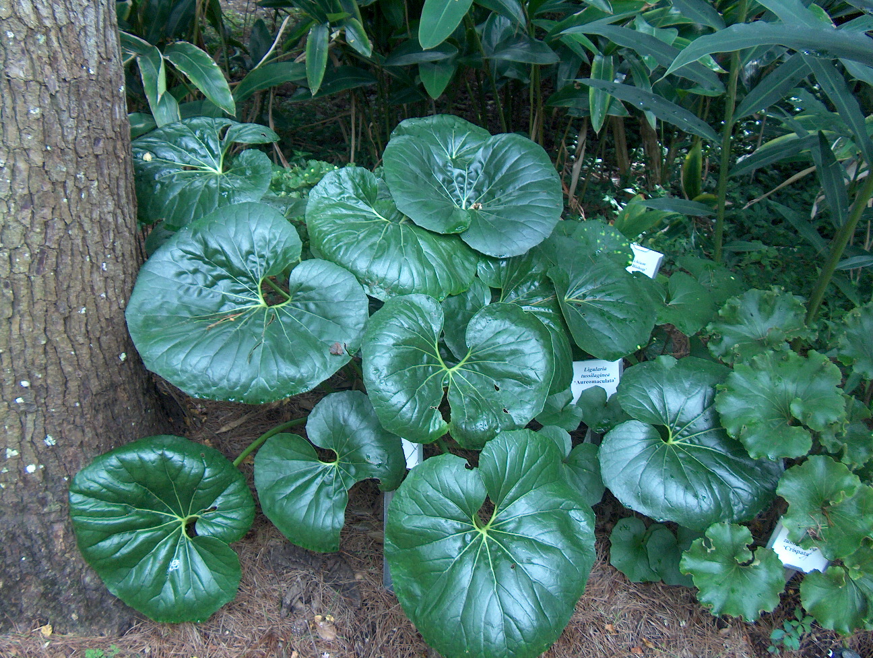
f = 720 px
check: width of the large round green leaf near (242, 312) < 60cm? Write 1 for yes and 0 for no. 1
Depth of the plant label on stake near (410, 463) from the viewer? Depth: 104.7cm.
